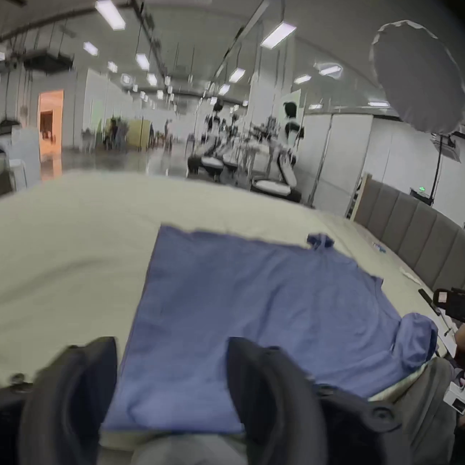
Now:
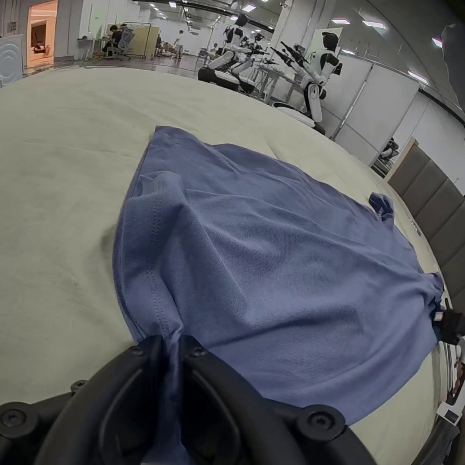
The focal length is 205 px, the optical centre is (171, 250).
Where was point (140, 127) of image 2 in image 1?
[153, 225]
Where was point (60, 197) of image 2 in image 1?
[127, 255]
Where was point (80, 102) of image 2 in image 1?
[115, 208]
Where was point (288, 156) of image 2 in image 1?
[236, 229]
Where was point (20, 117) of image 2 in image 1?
[82, 214]
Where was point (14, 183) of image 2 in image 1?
[102, 249]
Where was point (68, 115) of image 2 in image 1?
[112, 217]
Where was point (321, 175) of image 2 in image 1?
[261, 235]
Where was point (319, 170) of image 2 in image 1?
[260, 232]
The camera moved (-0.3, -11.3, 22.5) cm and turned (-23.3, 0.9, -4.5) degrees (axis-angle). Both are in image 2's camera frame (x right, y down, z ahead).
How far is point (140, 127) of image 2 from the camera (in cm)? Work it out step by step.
Same point in image 1: (153, 225)
Lens distortion: too large to triangulate
Depth ≈ 22.8 cm
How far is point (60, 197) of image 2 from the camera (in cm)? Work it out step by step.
Same point in image 1: (127, 255)
Lens distortion: too large to triangulate
Depth ≈ 13.7 cm
